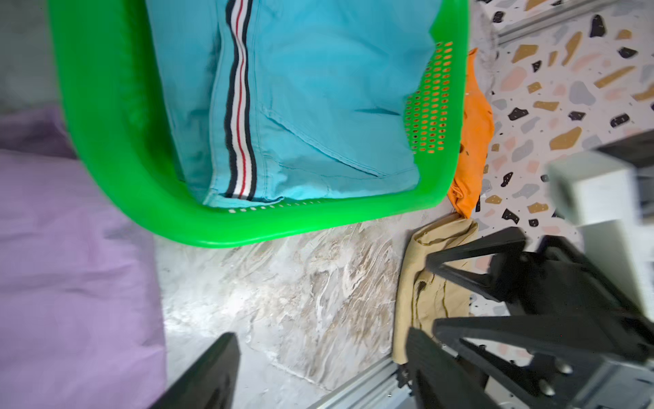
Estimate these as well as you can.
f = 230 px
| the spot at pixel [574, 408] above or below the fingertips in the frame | Below |
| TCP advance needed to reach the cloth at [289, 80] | 17 cm |
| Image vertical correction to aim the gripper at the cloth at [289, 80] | Up |
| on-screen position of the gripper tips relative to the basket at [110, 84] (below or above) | Below |
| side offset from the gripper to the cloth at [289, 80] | 3 cm left |
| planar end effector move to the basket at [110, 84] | 9 cm left, 9 cm up |
